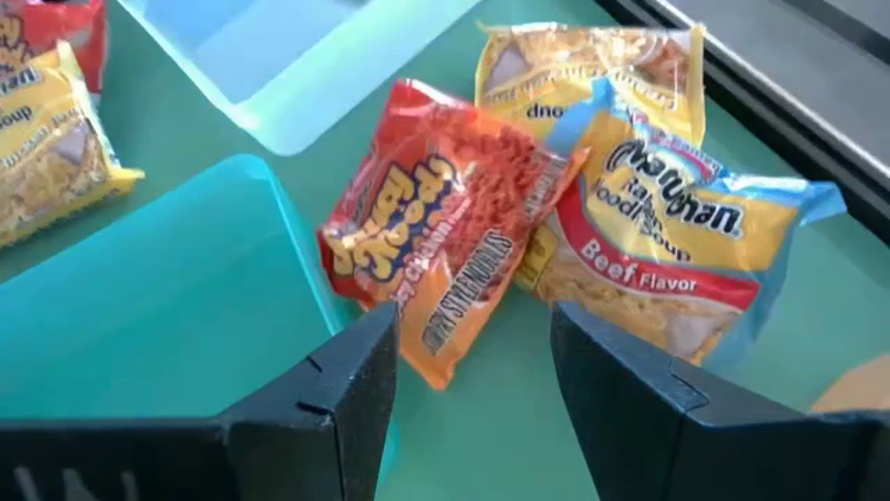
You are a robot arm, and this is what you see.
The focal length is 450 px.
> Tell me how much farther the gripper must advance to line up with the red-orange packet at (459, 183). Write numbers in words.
Thirteen centimetres.
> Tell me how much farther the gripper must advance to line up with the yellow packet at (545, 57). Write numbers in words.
Twenty-one centimetres.
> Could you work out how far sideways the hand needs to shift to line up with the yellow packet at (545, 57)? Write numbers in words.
Five centimetres to the right.
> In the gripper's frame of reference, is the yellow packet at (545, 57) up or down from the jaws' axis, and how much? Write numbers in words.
Seven centimetres up.
